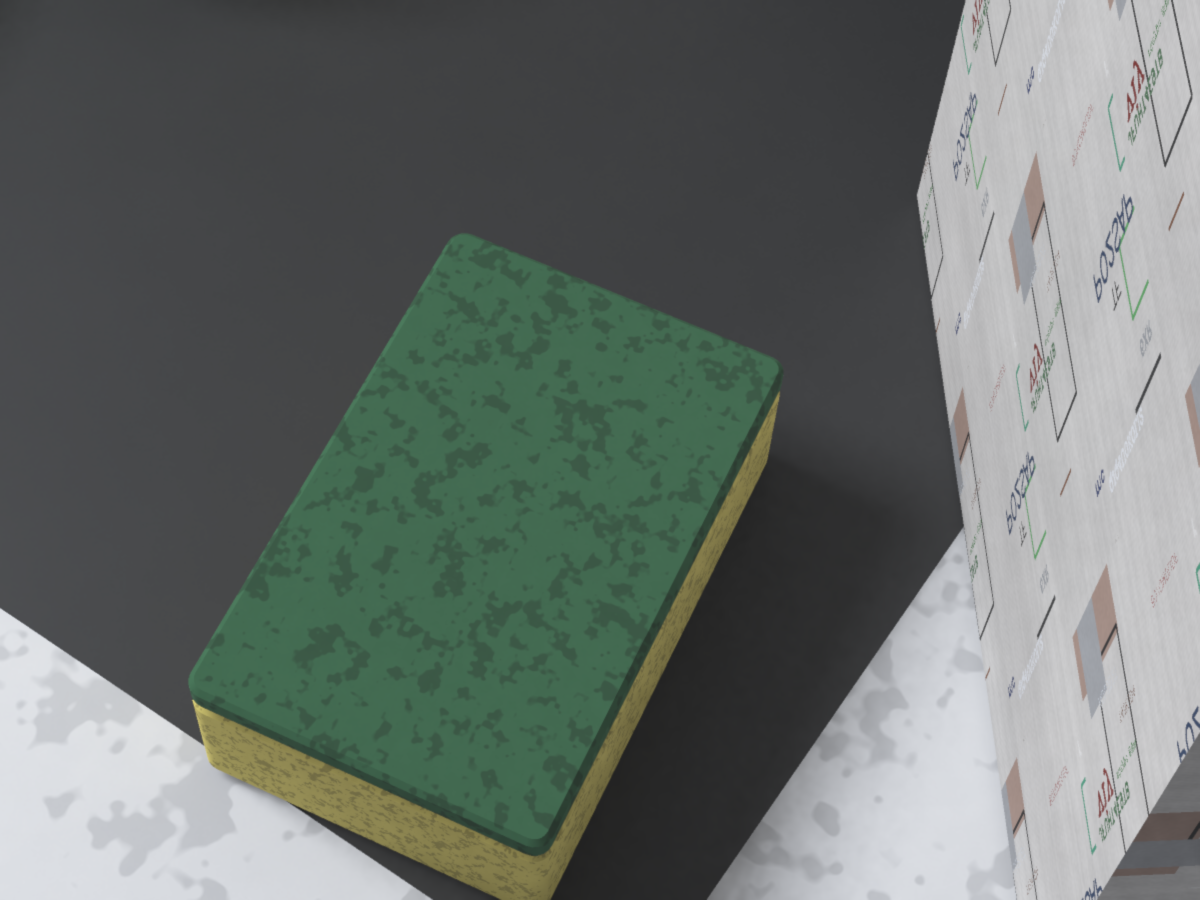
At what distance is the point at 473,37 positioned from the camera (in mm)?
536

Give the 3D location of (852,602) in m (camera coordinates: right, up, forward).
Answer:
(0.047, -0.028, 0.474)

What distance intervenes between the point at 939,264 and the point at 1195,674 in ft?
0.580

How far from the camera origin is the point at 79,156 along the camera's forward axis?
517 millimetres

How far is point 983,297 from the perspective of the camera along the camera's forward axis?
45.7 centimetres

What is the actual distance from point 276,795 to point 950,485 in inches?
5.53

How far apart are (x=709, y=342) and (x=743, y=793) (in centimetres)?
8.1

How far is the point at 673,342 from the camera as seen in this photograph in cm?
46.0

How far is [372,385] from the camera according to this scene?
45.3 centimetres

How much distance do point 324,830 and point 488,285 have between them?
0.335 feet

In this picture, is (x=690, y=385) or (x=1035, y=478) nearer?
(x=1035, y=478)

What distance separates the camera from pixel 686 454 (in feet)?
1.472

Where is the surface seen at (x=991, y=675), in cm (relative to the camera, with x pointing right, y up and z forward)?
(7.1, -4.1, 46.1)

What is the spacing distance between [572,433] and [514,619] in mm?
38

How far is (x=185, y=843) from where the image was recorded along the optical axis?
44.7 centimetres

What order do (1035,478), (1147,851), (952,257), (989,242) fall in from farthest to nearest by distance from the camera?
(952,257), (989,242), (1035,478), (1147,851)

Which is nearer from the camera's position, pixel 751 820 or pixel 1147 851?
pixel 1147 851

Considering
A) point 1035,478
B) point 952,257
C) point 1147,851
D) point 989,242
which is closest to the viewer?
point 1147,851

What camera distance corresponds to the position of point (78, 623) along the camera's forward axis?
0.466 m

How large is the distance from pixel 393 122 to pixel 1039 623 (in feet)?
0.596

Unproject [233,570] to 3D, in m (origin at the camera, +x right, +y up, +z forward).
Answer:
(-0.068, -0.022, 0.473)

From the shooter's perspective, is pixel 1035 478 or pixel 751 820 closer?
pixel 1035 478

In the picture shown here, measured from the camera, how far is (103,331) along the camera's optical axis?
49.7cm
